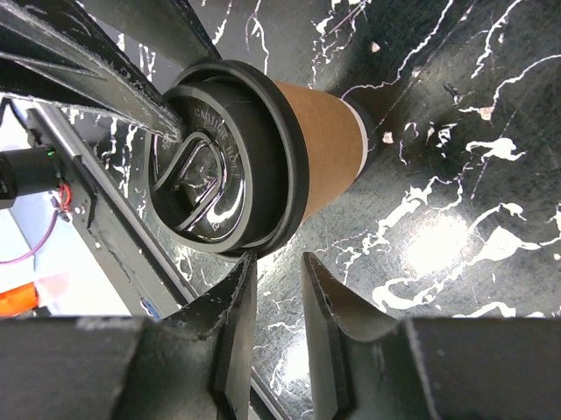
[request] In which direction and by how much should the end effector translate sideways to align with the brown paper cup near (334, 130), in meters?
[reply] 0.026 right
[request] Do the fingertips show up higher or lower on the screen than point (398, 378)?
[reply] higher
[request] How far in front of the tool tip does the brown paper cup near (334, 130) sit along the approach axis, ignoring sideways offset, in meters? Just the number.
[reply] 0.054
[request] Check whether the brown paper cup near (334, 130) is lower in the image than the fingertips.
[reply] no
